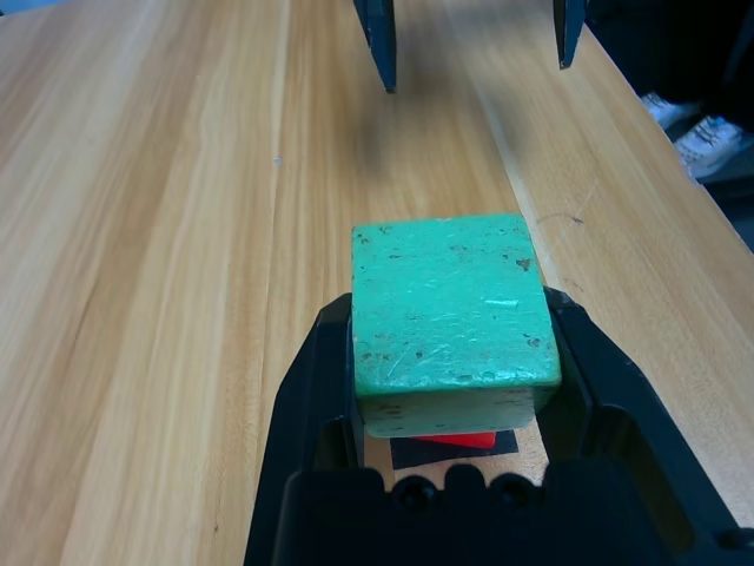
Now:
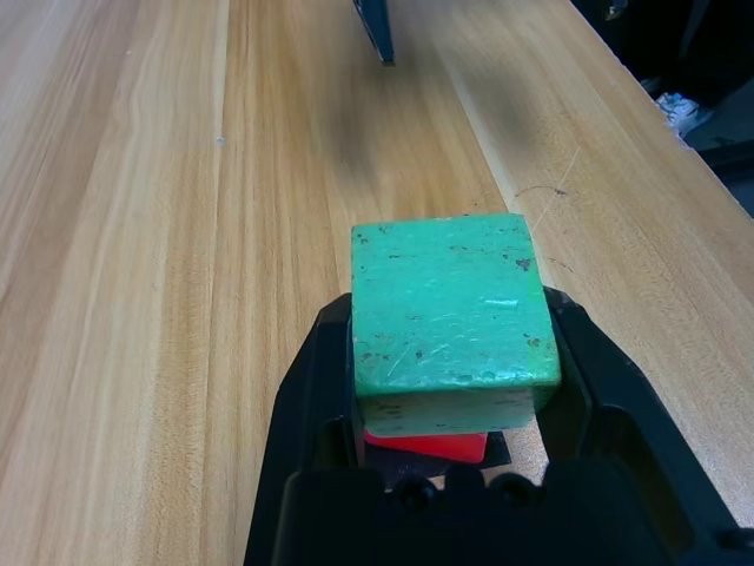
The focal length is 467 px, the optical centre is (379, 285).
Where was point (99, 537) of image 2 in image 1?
[171, 489]
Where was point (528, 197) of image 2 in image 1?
[548, 223]
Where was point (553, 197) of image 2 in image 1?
[570, 224]
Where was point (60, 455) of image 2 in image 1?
[140, 422]
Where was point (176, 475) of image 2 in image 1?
[234, 444]
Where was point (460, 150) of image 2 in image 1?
[489, 178]
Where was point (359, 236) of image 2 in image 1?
moved
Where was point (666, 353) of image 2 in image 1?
[661, 366]
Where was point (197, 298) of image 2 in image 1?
[255, 298]
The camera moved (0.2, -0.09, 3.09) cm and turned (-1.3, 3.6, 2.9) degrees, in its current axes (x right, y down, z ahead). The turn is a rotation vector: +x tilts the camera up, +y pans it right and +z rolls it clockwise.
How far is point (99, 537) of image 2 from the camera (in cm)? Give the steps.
Same point in image 1: (171, 489)
Lens distortion: small
Corrected for the turn = (171, 489) rotated by (1.3, -3.6, -2.9) degrees = (148, 494)
Shift in x = 148 - 99 = 49 px
Pixels from centre = 148 - 379 = -231 px
Depth = (focal length * move right - pixels from centre * move ahead) / shift = (467 * 0.2 - (-231) * 3.09) / 49 = (93.4 - (-713.79)) / 49 = 807.19 / 49 = 16.5 cm
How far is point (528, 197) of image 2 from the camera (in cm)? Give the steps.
Same point in image 1: (548, 223)
Lens distortion: small
Corrected for the turn = (548, 223) rotated by (1.3, -3.6, -2.9) degrees = (513, 206)
Shift in x = 513 - 528 = -15 px
Pixels from centre = 513 - 379 = 134 px
Depth = (focal length * move right - pixels from centre * move ahead) / shift = (467 * 0.2 - 134 * 3.09) / (-15) = (93.4 - 414.06) / (-15) = -320.66 / (-15) = 21.4 cm
